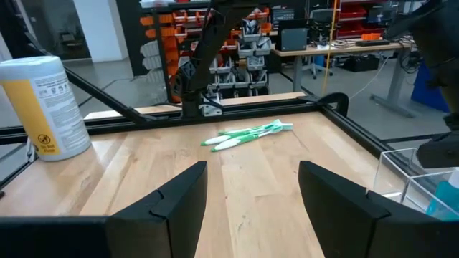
In this picture, the blue bottle seen at column 447, row 192 is left of the gripper or right? -> right
How far forward is the blue bottle seen at column 447, row 192, measured from the fingertips along where the gripper points, in cm? -> 11.2
In the wrist image, what vertical offset does the blue bottle seen at column 447, row 192 have from the end effector's pointing axis, in cm? -> 9.5 down
